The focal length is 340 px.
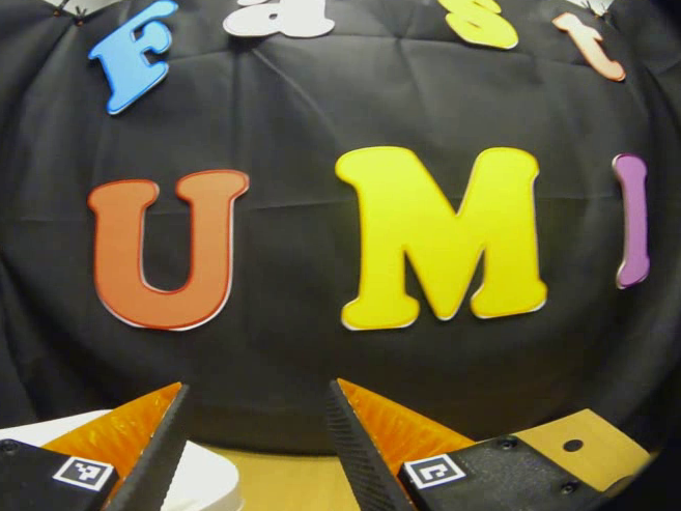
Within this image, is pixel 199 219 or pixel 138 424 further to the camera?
pixel 199 219

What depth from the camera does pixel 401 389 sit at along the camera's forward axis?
476 millimetres

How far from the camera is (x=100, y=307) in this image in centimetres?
46.8

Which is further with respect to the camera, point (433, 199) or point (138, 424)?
point (433, 199)

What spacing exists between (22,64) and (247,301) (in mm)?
858

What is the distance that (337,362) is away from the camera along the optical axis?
473 mm

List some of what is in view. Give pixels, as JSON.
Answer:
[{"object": "white garbage bin", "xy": [206, 501]}]

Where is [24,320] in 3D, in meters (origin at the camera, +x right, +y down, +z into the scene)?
(-0.629, 0.162, 0.433)

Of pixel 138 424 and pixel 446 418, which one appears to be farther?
pixel 446 418

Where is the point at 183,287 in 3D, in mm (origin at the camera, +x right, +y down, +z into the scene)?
(-244, 59, 477)

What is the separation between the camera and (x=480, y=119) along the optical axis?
0.488 m

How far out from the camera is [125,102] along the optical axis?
496 mm

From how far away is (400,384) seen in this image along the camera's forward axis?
1.557 ft

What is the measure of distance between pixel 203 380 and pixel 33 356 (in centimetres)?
40.7

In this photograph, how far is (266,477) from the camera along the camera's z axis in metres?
0.453

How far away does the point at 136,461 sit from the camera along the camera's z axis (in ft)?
0.209

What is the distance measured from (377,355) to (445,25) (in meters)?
0.727

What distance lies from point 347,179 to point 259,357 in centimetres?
33.1
